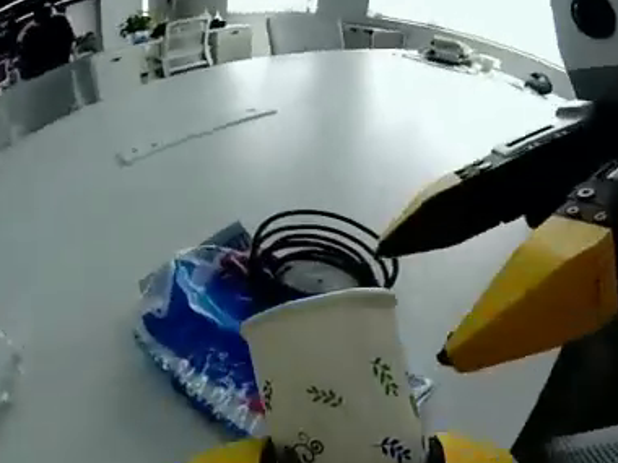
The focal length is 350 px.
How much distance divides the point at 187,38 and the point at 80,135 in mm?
2798

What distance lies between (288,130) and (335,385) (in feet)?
1.635

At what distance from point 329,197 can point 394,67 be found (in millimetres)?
947

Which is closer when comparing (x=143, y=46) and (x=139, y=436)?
(x=139, y=436)

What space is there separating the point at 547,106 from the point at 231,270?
4.432 ft

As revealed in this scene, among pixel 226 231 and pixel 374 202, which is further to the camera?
pixel 374 202

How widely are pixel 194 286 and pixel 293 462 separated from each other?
15.3 cm

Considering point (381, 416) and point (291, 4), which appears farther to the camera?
point (291, 4)

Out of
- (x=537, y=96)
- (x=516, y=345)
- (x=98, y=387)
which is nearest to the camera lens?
(x=516, y=345)

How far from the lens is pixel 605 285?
5.8cm

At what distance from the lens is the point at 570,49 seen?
104 mm

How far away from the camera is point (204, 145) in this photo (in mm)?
500

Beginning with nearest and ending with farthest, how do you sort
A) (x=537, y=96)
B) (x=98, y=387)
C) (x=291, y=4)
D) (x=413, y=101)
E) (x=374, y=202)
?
(x=98, y=387) → (x=374, y=202) → (x=413, y=101) → (x=537, y=96) → (x=291, y=4)

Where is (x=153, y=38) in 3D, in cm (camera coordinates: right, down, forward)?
(-159.2, -198.6, 279.8)

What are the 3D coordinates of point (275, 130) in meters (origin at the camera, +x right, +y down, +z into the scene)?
(-0.056, -0.163, 0.538)

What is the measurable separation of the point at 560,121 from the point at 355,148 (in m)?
0.370

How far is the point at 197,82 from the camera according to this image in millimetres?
865

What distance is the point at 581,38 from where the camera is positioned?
9.3 cm

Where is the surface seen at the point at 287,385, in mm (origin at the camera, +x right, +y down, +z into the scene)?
(-7, 42, 89)

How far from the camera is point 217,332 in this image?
194 mm

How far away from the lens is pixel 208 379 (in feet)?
0.603

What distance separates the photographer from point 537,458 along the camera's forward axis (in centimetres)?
15.1

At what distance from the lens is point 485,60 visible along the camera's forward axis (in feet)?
4.913
